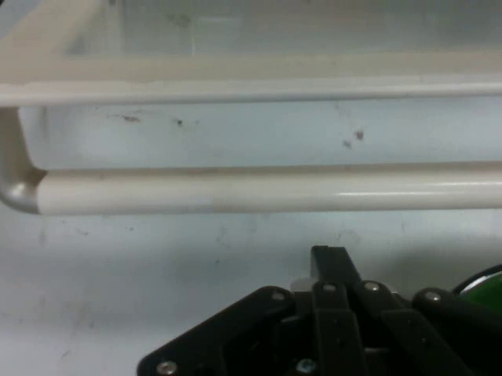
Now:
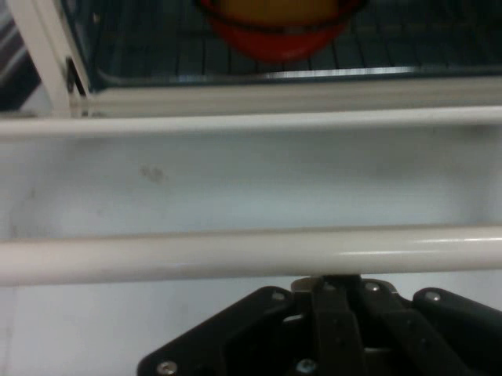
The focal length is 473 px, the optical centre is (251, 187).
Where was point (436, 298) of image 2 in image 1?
on the gripper
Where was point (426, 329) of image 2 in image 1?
on the gripper
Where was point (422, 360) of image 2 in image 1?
on the gripper
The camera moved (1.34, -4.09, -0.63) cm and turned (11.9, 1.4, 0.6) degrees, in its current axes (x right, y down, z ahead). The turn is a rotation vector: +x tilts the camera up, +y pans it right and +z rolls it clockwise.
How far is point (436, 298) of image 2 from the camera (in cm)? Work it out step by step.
In image 1: it moves with the camera, so can't triangulate
Depth by eye ≈ 13.3 cm
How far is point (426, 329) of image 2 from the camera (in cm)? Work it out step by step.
In image 1: it moves with the camera, so can't triangulate
Depth by eye ≈ 10.9 cm
